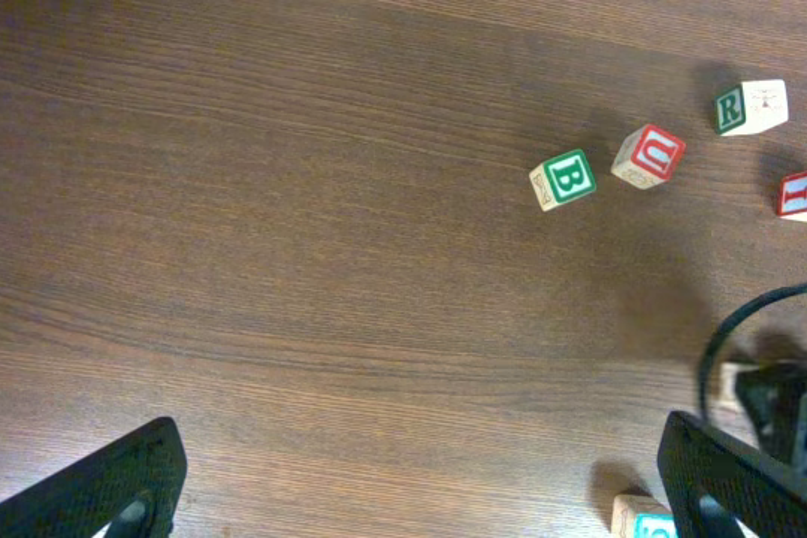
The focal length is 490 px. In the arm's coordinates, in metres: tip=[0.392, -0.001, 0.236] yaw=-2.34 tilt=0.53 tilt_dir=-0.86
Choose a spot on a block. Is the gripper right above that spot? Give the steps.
Block: pixel (750, 103)
Where the gripper would land: (405, 343)
Offset right in the picture ≈ 0.234 m
Offset up in the picture ≈ 0.167 m
Picture right, in the arm's axes = (cos(yaw), sin(yaw)) = (cos(-2.34), sin(-2.34)) = (-0.696, -0.718)
Picture up, in the arm's axes = (-sin(yaw), cos(yaw)) = (0.718, -0.696)
Move = offset right * picture right + offset up * picture up = 0.234 * (-0.696, -0.718) + 0.167 * (0.718, -0.696) = (-0.043, -0.284) m
Target = tip + move = (0.392, -0.001) + (-0.043, -0.284) = (0.349, -0.285) m
Length of the move = sqrt((-0.043)^2 + (-0.284)^2) = 0.287 m
Lined up (within 0.02 m)? 0.287 >= 0.02, so no
